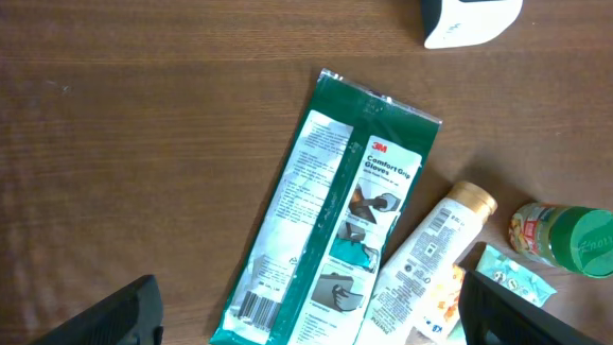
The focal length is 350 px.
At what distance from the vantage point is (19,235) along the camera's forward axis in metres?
0.33

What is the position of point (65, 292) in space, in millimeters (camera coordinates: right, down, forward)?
(-235, 117, 338)

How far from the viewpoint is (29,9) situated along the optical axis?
1.119 ft

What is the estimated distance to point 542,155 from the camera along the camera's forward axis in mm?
416

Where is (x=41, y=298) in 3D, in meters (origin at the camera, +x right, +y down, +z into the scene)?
(-0.256, 0.122, 0.335)

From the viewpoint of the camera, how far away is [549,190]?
414 millimetres

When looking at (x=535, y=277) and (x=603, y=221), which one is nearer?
(x=603, y=221)

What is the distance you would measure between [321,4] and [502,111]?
25.1 centimetres

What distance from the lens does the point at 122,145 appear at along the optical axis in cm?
34.9

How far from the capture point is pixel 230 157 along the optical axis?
36.3 cm

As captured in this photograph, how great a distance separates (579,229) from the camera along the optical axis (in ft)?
1.05

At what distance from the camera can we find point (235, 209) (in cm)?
36.1

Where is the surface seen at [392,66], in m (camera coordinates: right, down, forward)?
(0.100, -0.122, 0.394)

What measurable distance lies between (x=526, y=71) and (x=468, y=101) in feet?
0.30

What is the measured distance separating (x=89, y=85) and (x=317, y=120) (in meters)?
0.23

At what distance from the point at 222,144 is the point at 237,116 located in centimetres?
3.4

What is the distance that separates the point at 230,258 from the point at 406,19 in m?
0.33

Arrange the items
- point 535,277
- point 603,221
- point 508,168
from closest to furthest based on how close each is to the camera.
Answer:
1. point 603,221
2. point 535,277
3. point 508,168

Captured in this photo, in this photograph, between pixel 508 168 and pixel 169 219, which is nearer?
pixel 169 219

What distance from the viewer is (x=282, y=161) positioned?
0.37 m

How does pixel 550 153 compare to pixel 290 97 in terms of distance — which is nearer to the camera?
pixel 290 97

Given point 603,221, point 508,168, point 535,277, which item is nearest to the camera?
point 603,221

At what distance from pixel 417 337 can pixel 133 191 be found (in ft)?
1.13
